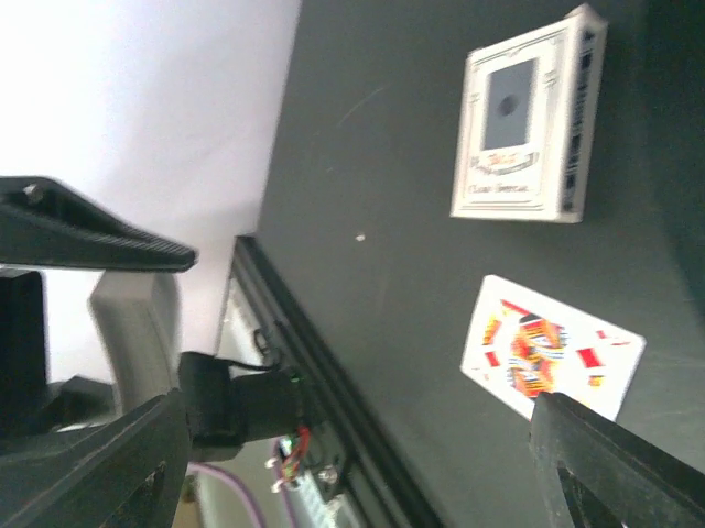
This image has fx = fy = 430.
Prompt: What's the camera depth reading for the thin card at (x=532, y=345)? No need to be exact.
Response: 22 cm.

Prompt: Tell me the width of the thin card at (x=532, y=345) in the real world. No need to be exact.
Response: 9 cm.

